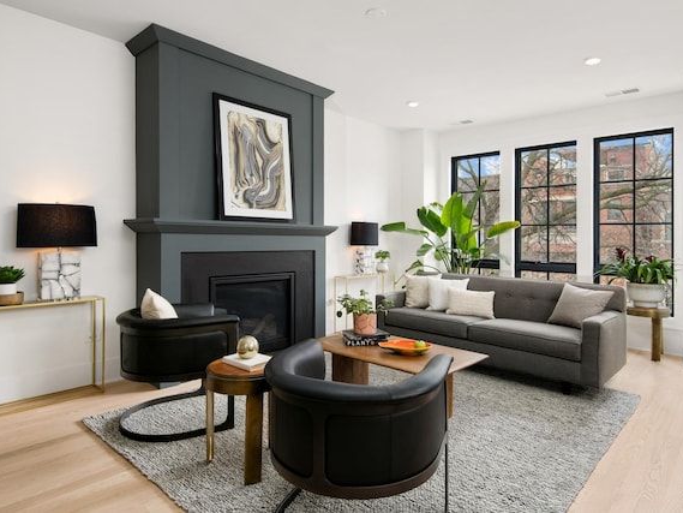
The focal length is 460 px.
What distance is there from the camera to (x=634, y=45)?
3577mm

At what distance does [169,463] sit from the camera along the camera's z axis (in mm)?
2355

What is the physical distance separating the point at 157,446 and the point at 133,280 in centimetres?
159

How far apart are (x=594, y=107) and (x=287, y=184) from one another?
3.57 meters

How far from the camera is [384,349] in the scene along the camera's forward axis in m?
3.08

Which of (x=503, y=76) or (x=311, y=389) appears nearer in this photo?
(x=311, y=389)

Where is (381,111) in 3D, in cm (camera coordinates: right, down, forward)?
(47, -171, 548)

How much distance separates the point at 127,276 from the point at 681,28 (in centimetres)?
448

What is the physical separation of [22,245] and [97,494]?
1.72 metres

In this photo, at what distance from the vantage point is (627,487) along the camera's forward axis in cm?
217

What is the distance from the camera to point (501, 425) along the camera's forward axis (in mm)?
2854

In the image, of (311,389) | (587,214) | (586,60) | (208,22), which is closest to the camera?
(311,389)

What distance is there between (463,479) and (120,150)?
330 cm

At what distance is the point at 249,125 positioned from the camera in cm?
404

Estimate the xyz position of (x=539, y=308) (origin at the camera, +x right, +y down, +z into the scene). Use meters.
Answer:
(1.77, 0.46, 4.15)

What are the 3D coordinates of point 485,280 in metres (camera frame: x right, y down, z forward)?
(1.43, 0.24, 4.62)

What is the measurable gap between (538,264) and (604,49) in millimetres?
2708

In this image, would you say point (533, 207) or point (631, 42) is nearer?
point (631, 42)

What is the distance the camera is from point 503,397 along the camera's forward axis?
11.1ft

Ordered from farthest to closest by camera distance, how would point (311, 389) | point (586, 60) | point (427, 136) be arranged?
point (427, 136) → point (586, 60) → point (311, 389)

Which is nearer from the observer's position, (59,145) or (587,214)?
(59,145)

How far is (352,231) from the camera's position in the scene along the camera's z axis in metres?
5.59

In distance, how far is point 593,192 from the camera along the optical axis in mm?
5230
